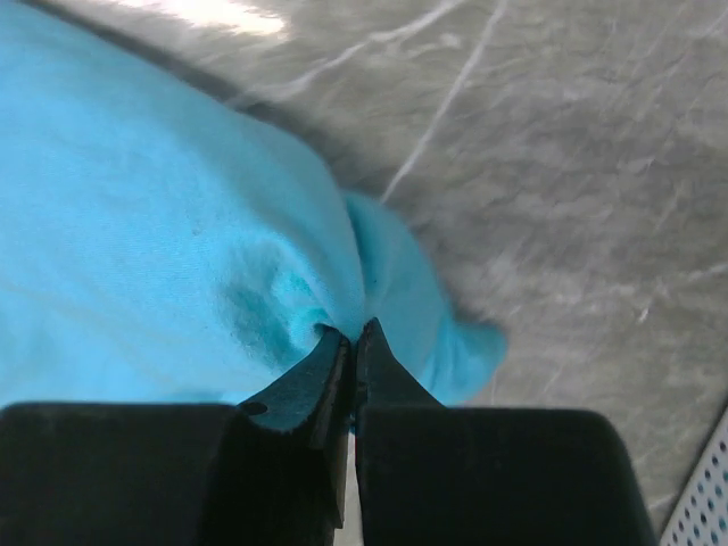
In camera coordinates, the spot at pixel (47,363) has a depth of 8.9 inches.
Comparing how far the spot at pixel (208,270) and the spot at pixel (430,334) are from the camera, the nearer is the spot at pixel (208,270).
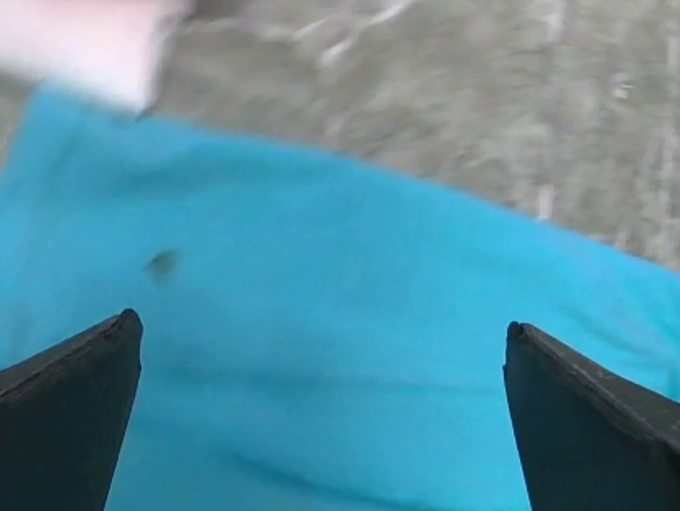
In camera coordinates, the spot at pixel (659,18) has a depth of 15.7 inches.
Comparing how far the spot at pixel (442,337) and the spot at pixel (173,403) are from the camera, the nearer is the spot at pixel (173,403).
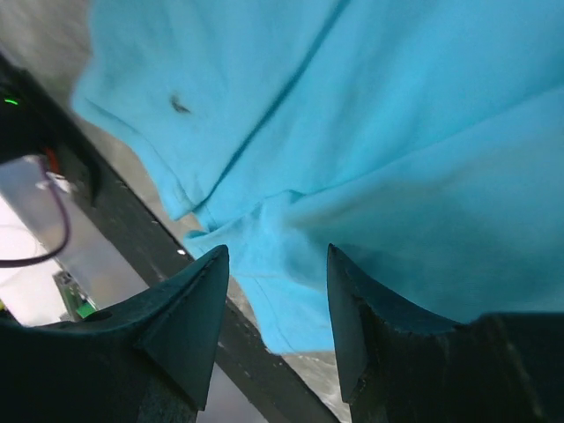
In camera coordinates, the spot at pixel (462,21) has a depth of 3.5 inches.
